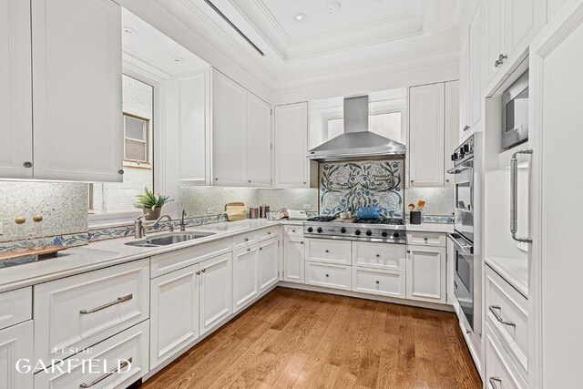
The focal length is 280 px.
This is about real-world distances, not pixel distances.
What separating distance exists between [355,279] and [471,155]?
6.36ft

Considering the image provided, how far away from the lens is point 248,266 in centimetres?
296

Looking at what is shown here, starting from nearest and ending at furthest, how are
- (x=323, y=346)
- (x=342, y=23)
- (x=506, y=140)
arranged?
(x=506, y=140) → (x=323, y=346) → (x=342, y=23)

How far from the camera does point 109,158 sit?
1.86 metres

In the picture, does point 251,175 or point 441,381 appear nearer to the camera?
point 441,381

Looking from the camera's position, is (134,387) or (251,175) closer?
(134,387)

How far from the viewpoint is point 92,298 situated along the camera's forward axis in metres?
1.50

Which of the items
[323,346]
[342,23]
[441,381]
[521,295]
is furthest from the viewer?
[342,23]

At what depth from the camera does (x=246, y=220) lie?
374cm

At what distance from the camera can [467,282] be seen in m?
2.02

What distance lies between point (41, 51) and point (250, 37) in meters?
1.81

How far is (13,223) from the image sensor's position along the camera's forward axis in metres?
1.67

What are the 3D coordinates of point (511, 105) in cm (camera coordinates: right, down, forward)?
(115, -47, 145)

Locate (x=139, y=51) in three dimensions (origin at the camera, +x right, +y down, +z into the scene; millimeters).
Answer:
(-1348, -1271, 2465)

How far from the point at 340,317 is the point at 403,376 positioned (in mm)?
953

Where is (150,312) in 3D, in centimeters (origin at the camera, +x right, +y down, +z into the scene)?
(-93, 77, 183)

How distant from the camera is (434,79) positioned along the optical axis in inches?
124

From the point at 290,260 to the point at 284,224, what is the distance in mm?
470

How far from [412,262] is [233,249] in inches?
75.7

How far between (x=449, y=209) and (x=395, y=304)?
130 cm

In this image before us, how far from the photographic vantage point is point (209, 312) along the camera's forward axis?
2375mm

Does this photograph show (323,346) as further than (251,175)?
No

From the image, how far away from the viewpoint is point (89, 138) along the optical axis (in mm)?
1744
